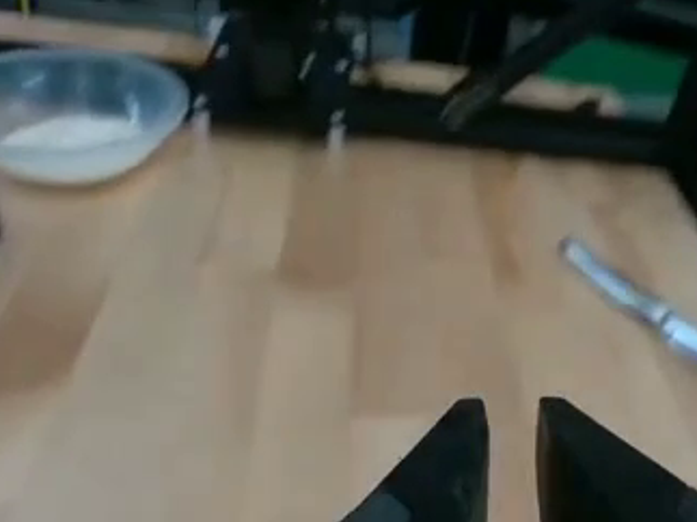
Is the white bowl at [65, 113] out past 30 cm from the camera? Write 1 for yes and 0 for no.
1
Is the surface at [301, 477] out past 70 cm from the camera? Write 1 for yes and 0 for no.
0
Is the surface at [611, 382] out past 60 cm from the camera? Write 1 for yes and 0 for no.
0
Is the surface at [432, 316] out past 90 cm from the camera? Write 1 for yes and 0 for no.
0
